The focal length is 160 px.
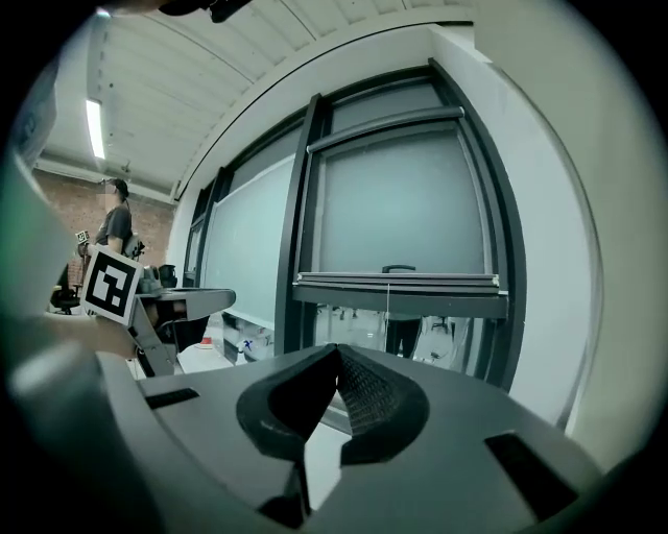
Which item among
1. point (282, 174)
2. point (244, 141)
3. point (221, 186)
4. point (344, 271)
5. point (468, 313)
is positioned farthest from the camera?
point (221, 186)

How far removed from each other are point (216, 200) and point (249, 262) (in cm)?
137.8

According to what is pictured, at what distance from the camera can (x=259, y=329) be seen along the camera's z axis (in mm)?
1048

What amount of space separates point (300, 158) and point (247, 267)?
827 mm

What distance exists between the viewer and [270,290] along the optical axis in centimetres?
91.7

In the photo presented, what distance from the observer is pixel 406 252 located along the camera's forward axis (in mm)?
589

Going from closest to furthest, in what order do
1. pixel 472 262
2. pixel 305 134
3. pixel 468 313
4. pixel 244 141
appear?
pixel 468 313, pixel 472 262, pixel 305 134, pixel 244 141

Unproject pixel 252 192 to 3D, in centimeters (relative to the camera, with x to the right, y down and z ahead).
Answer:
(-74.6, -66.6, 121.3)

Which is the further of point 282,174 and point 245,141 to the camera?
point 245,141

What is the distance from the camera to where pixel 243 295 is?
1.07m

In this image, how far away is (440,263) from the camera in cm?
52.1

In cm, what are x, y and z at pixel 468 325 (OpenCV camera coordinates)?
(52.5, 23.3, 50.1)

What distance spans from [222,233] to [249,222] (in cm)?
56.5

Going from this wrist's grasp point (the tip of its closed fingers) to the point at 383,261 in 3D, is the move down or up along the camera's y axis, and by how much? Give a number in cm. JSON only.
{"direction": "up", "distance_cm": 8.0}

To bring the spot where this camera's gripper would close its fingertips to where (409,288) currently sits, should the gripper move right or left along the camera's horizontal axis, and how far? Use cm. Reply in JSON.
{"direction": "right", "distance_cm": 25.2}

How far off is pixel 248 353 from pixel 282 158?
5.152 feet

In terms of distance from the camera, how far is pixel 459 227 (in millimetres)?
495

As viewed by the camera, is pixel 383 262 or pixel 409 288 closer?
pixel 409 288

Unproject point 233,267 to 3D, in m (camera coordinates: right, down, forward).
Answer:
(-0.879, -0.003, 1.198)

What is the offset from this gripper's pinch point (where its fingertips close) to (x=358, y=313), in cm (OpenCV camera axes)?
(10.9, 16.0, 61.0)

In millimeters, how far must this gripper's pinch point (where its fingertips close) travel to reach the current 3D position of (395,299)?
470

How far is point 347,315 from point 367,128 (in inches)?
36.67

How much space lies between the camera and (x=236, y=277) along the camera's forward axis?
115.2 centimetres

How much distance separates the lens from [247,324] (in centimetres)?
113.4

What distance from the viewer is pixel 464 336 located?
50.3 cm

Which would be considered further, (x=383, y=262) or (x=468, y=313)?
(x=383, y=262)

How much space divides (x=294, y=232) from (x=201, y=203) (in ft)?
8.85
